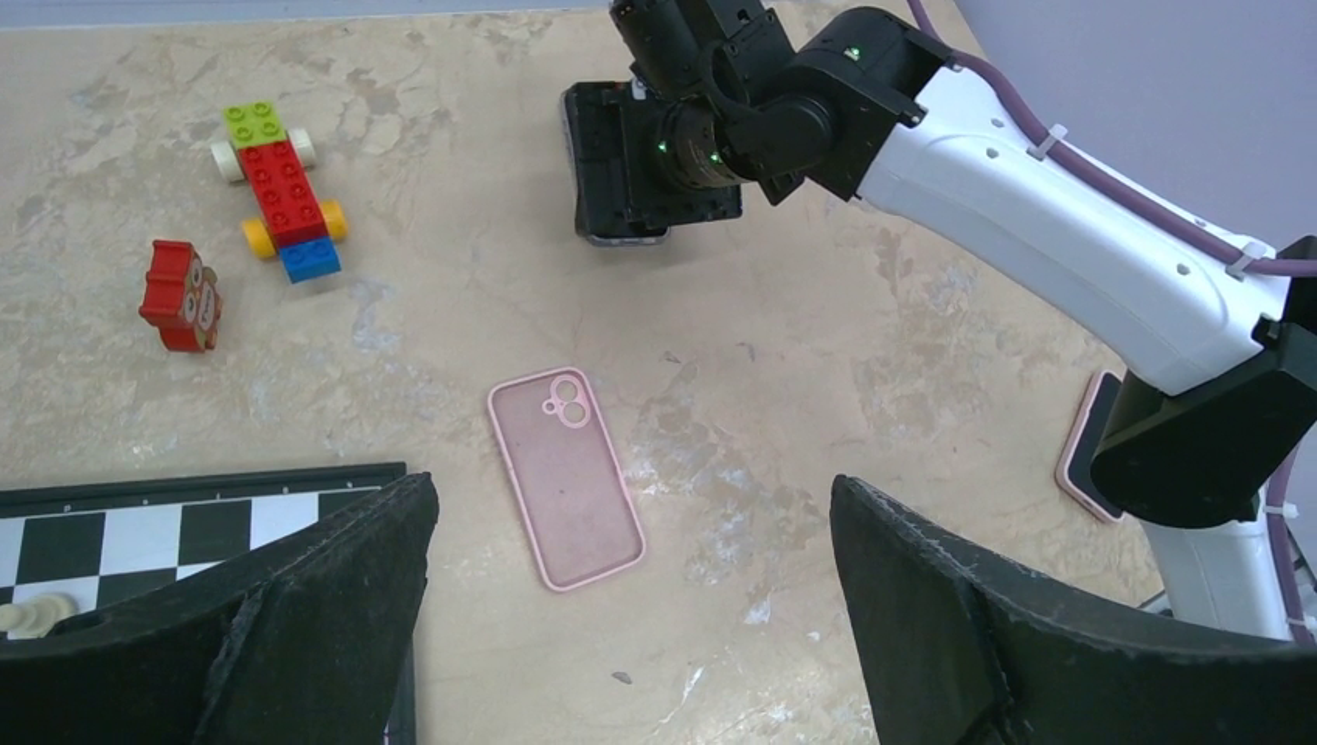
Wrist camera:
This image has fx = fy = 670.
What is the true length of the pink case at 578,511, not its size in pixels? 6.0 in.
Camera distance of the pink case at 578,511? 18.6 in.
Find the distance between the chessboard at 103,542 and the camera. 14.4 in.
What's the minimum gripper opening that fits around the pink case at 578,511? 2.9 in.
